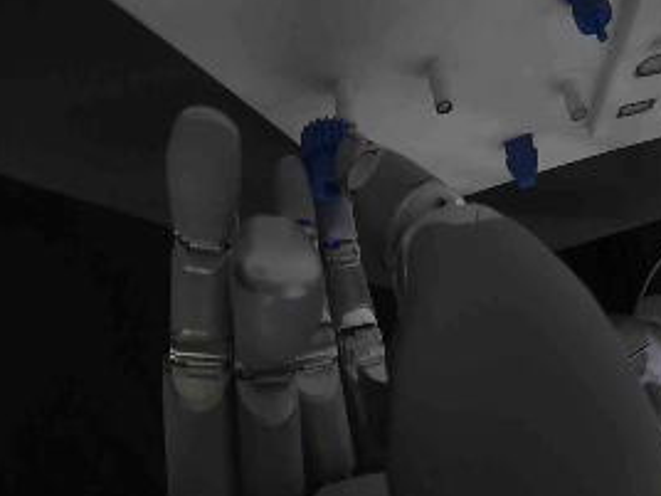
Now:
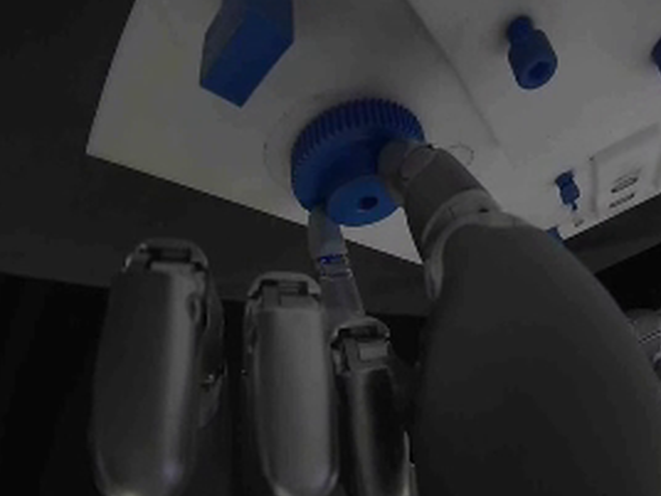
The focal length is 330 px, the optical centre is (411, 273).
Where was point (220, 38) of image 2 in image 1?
moved
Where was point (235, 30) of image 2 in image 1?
moved
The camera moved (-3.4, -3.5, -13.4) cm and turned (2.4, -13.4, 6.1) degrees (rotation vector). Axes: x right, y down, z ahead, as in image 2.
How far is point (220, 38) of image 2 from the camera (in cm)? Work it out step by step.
In image 1: it moved, so can't triangulate
Depth by eye ≈ 6.0 cm
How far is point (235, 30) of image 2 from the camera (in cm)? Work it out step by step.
In image 1: it moved, so can't triangulate
Depth by eye ≈ 5.5 cm
